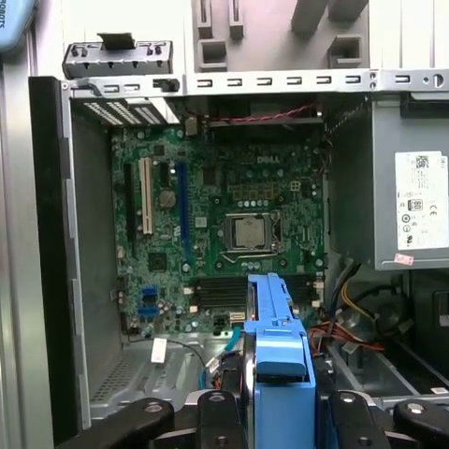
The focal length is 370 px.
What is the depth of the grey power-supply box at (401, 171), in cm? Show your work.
Actual size ≈ 12.1 cm
Edges: (401, 116), (401, 268)
Size in the image = 268 - 116 = 152 px
Distance from the camera = focal length × actual size / size in the image = 370 × 12.1 / 152 = 29.5 cm
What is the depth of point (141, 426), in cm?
9.9
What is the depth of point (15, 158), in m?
0.440
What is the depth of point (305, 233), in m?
0.437
